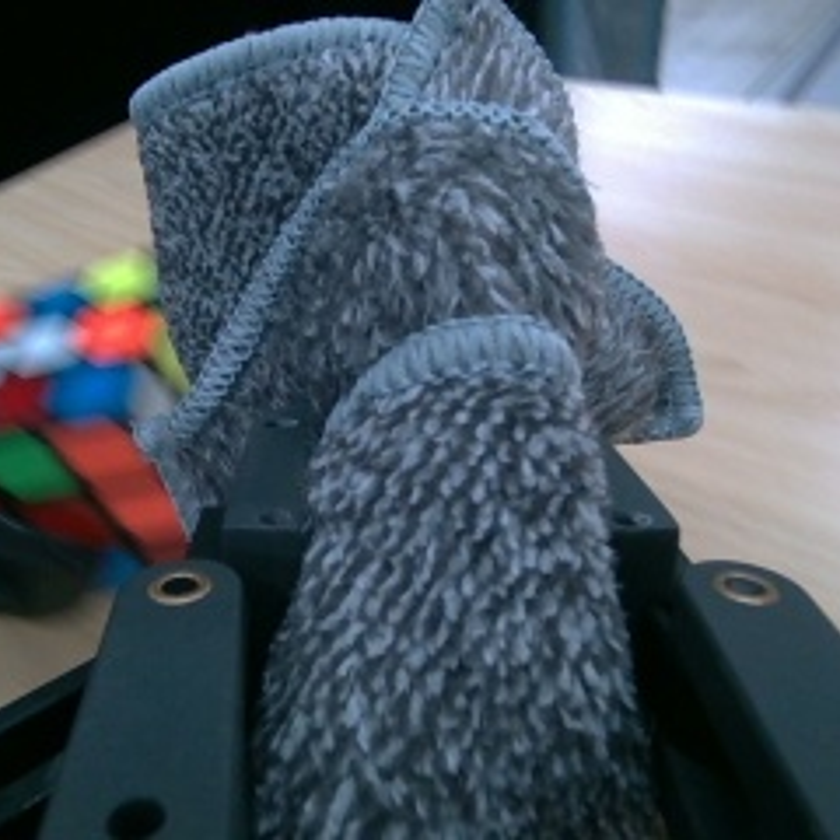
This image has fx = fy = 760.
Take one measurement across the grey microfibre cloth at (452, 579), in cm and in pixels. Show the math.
Real size ≈ 2.8 cm
Edge pixels: (300, 584), (615, 574)
Apparent size = √((615 − 300)² + (584 − 574)²) = 315 px
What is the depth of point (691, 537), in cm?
22.7
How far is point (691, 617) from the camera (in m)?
0.07
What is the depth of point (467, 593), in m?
0.06
